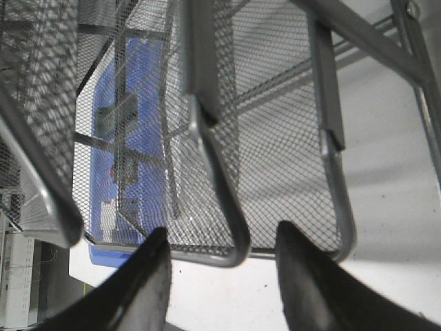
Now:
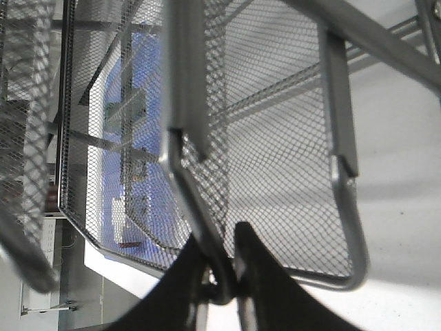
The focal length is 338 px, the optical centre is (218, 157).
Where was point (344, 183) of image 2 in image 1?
[333, 156]
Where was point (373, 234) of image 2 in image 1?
[358, 217]
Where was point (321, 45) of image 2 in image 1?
[311, 34]
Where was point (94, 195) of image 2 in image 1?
[86, 191]
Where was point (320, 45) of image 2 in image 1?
[310, 35]
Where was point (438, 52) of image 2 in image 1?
[411, 45]
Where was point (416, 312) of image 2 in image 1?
[398, 286]
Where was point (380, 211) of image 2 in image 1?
[363, 195]
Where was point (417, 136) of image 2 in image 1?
[395, 125]
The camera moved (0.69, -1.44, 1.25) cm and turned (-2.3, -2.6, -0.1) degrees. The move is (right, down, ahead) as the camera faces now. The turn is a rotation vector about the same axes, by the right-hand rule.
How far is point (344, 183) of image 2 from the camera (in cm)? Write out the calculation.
Same point in image 1: (333, 156)
Lens distortion: small
With the camera's turn undone = (333, 156) rotated by (2.3, 2.6, 0.1) degrees = (351, 143)
Shift in y = 143 - 183 = -40 px
Pixels from centre = 143 - 157 = -14 px
Depth = (focal length × move down - pixels from centre × move ahead) / shift = (338 × (-1.44) - (-14) × 1.25) / (-40) = (-486.72 - (-17.5)) / (-40) = -469.22 / (-40) = 11.7 cm
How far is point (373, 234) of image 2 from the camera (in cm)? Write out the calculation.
Same point in image 1: (358, 217)
Lens distortion: small
With the camera's turn undone = (358, 217) rotated by (2.3, 2.6, 0.1) degrees = (375, 204)
Shift in y = 204 - 234 = -30 px
Pixels from centre = 204 - 157 = 47 px
Depth = (focal length × move down - pixels from centre × move ahead) / shift = (338 × (-1.44) - 47 × 1.25) / (-30) = (-486.72 - 58.75) / (-30) = -545.47 / (-30) = 18.2 cm
